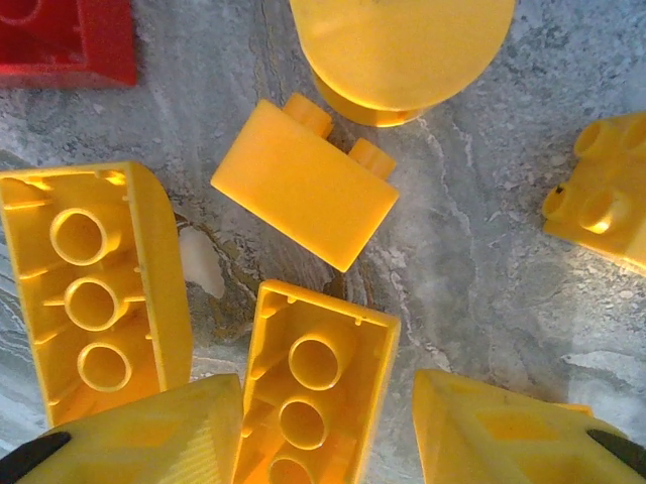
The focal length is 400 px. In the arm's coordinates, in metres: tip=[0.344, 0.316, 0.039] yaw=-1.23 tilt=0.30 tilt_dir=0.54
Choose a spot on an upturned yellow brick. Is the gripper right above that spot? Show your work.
Upturned yellow brick: at (318, 368)
Where the gripper would land: (328, 391)
Offset right in the picture ≈ -0.003 m
Offset up in the picture ≈ 0.004 m
Picture right, in the arm's axes = (cos(yaw), sin(yaw)) = (cos(-1.23), sin(-1.23)) = (0.334, -0.942)
Picture up, in the arm's axes = (-sin(yaw), cos(yaw)) = (0.942, 0.334)
Move = offset right · picture right + offset up · picture up = -0.003 · (0.334, -0.942) + 0.004 · (0.942, 0.334) = (0.003, 0.004) m
Goal = tip + move = (0.344, 0.316) + (0.003, 0.004) = (0.347, 0.320) m
Length of the move = √(0.003² + 0.004²) = 0.005 m
Lined up (within 0.02 m)? 0.005 < 0.02, so yes
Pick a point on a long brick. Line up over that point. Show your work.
Long brick: at (96, 292)
Where the gripper would land: (328, 391)
Offset right in the picture ≈ -0.056 m
Offset up in the picture ≈ 0.024 m
Picture right, in the arm's axes = (cos(yaw), sin(yaw)) = (cos(-1.23), sin(-1.23)) = (0.334, -0.942)
Picture up, in the arm's axes = (-sin(yaw), cos(yaw)) = (0.942, 0.334)
Move = offset right · picture right + offset up · picture up = -0.056 · (0.334, -0.942) + 0.024 · (0.942, 0.334) = (0.004, 0.061) m
Goal = tip + move = (0.344, 0.316) + (0.004, 0.061) = (0.348, 0.377) m
Length of the move = √(0.004² + 0.061²) = 0.061 m
Lined up before the move (within 0.02 m)? 0.061 ≥ 0.02, so no
